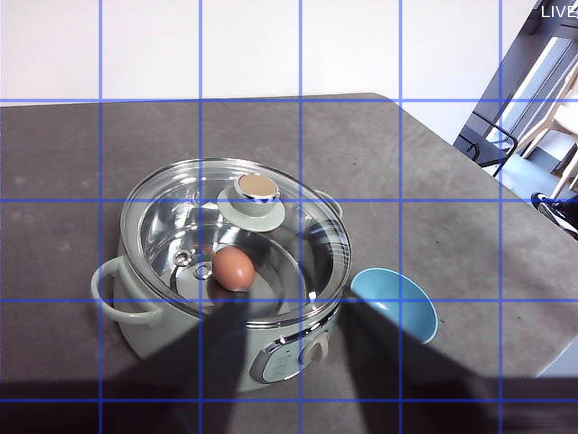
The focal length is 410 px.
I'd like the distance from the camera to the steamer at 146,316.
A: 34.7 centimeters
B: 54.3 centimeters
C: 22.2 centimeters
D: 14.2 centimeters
A
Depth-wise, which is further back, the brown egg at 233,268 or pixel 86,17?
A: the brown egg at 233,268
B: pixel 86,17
B
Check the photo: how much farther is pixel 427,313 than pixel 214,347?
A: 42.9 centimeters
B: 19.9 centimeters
A
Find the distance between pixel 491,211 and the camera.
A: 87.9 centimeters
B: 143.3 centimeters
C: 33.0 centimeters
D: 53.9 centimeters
A
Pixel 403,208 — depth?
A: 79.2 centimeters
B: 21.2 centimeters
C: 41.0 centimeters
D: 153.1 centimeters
A
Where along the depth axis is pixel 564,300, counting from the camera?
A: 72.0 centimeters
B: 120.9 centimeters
A
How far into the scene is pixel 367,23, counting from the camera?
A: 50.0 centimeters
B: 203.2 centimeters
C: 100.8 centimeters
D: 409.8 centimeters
C
